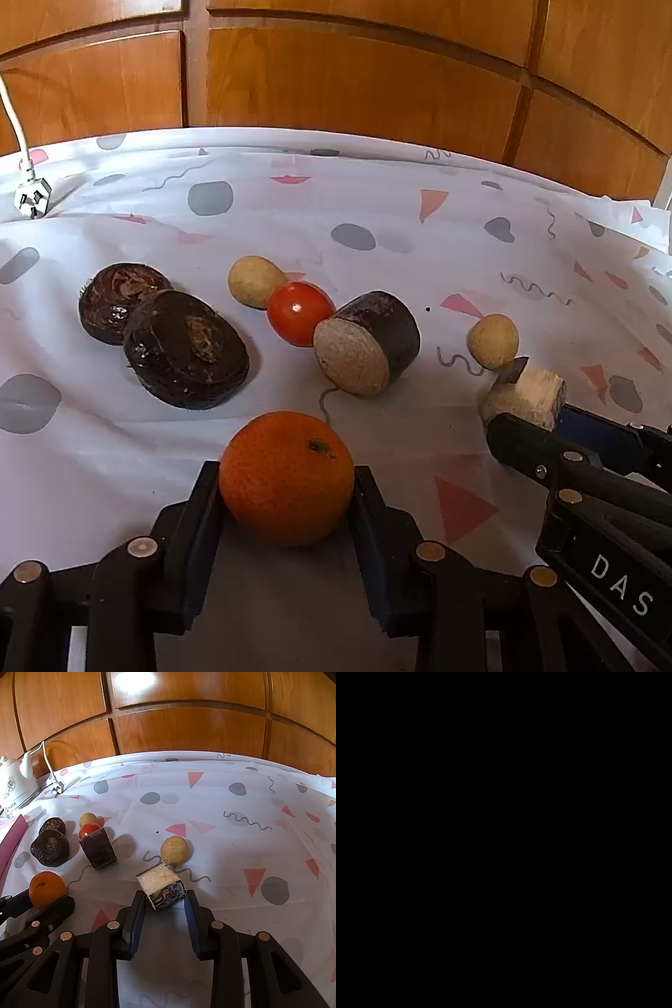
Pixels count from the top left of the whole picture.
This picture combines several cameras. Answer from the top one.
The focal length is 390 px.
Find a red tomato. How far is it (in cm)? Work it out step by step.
Pixel: (299, 314)
Opposite edges: (281, 336), (314, 285)
Size in pixels = sqrt((314 - 281)^2 + (336 - 285)^2) = 61 px
Physical size: about 2.6 cm
Distance from the camera = focal length * physical size / size in pixels = 390 * 2.6 / 61 = 16.6 cm
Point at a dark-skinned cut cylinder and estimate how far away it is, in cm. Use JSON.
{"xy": [366, 342], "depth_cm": 13.4}
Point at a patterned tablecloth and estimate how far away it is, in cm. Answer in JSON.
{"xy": [415, 221], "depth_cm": 26.7}
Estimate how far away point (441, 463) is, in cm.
13.3
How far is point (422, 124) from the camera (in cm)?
35.6
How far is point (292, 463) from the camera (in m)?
0.10
